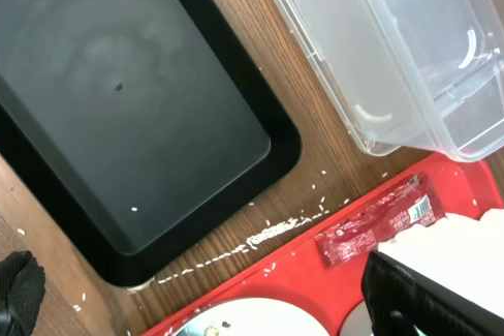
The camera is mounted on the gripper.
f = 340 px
(1) Going 350 mm along the direction the fingers point: short of the black tray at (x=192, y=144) still? True or false?
Solution: false
(2) Identify whether the red wrapper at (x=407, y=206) is left or right of the gripper in the image.
Solution: The answer is right.
(3) How far ahead, along the approach direction, is the red wrapper from the gripper fingers, in millimetres?
Solution: Looks like 193 mm.
(4) Measure the sideways offset of the black tray from the jaws. (in millimetres)
Solution: It comes to 9 mm left.
